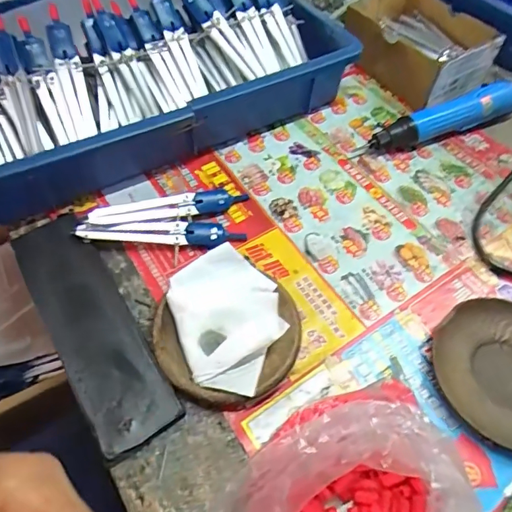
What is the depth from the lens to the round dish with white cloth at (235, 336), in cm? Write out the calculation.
Opposite edges: (169, 280), (287, 375)
Physical size parallel to the image plane ≈ 11.7 cm
Apparent size = √((287 - 169)² + (375 - 280)²) = 151 px
Focal length ≈ 450 px
Depth = focal length · physical size / apparent size = 450 · 11.7 / 151 = 34.9 cm
